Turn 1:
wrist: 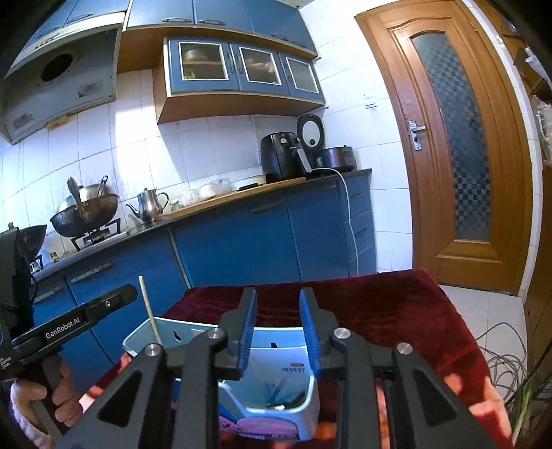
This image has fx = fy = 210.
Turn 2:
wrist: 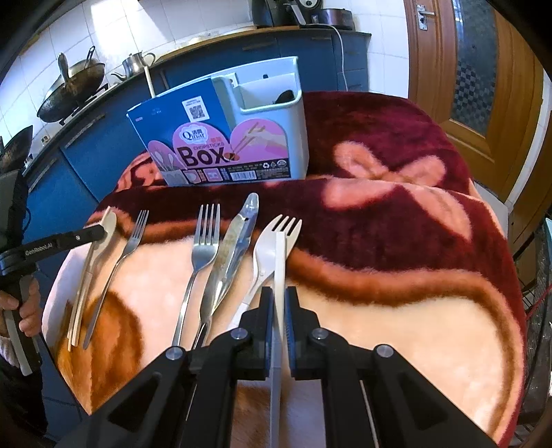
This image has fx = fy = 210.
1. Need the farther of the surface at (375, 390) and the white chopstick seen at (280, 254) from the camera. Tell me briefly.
Looks like the white chopstick seen at (280, 254).
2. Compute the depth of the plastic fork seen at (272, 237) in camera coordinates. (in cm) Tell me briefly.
Depth: 15.5 centimeters.
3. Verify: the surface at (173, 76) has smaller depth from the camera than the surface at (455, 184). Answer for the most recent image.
no
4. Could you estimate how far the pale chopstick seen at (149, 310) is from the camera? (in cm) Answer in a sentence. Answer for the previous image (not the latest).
It's about 20.8 centimeters away.
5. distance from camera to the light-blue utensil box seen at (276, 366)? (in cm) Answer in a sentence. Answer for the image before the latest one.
I'd estimate 17.2 centimeters.
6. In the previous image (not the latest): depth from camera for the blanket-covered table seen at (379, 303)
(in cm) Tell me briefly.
Around 31.4 centimeters.
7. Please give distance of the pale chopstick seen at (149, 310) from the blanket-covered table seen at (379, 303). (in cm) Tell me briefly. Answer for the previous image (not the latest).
~34.1 centimeters
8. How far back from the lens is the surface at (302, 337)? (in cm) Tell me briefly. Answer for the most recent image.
8.0 centimeters from the camera.
